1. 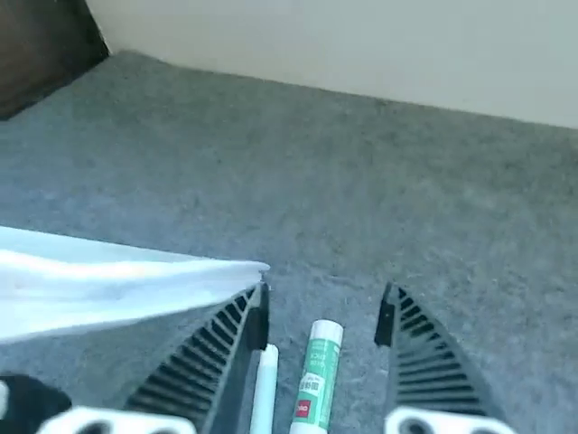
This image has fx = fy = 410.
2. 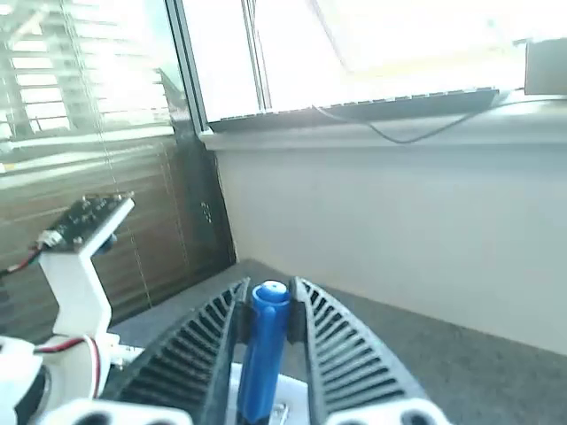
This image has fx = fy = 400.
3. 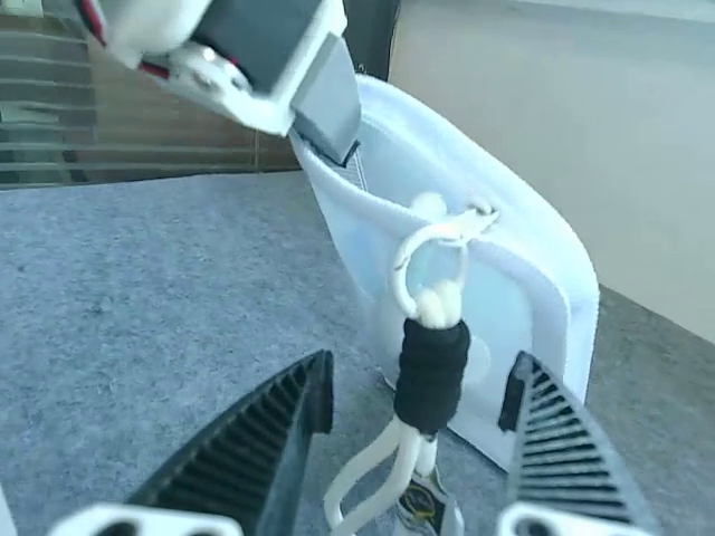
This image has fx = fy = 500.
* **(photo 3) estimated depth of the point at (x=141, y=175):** 26.8 in
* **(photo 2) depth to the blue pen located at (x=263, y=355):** 4.8 in
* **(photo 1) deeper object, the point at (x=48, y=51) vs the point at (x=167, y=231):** The point at (x=48, y=51)
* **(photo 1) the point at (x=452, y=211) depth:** 14.7 in
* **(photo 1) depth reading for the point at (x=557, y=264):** 12.6 in
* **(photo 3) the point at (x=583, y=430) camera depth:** 3.8 in
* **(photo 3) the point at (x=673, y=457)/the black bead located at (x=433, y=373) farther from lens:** The point at (x=673, y=457)
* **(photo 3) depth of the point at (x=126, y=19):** 4.4 in
